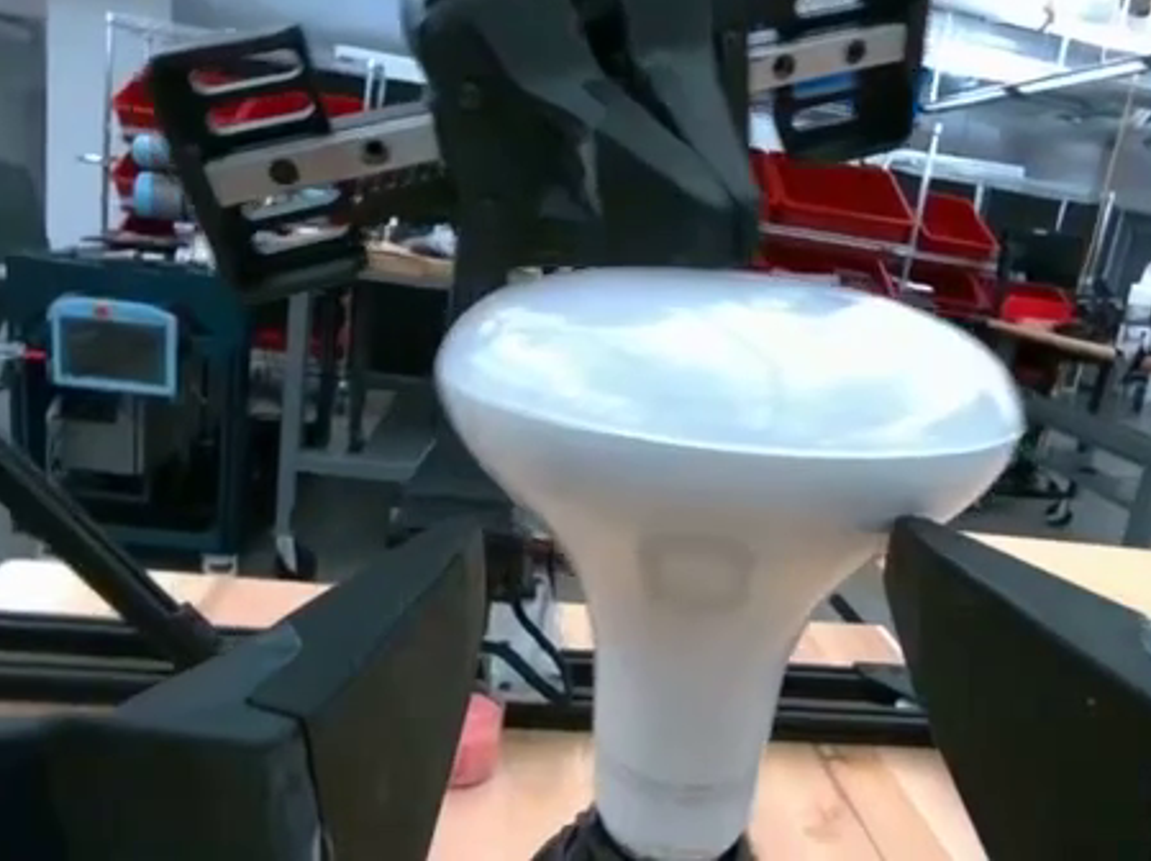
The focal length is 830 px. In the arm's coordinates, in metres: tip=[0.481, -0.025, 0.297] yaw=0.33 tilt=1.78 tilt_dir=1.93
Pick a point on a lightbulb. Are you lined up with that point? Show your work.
Lightbulb: pixel (731, 452)
Going straight down, the gripper lands at: (690, 541)
Error right in the picture ≈ 0.004 m
Error up in the picture ≈ 0.000 m
Picture right, in the arm's axes = (cos(yaw), sin(yaw)) = (cos(0.33), sin(0.33)) = (0.946, 0.324)
Picture up, in the arm's axes = (-sin(yaw), cos(yaw)) = (-0.324, 0.946)
Move = error right * picture right + error up * picture up = 0.004 * (0.946, 0.324) + 0.000 * (-0.324, 0.946) = (0.004, 0.001) m
Target = tip + move = (0.481, -0.025) + (0.004, 0.001) = (0.485, -0.024) m
Distance to move = sqrt(0.004^2 + 0.001^2) = 0.004 m
Lined up (within 0.02 m)? 0.004 < 0.02, so yes
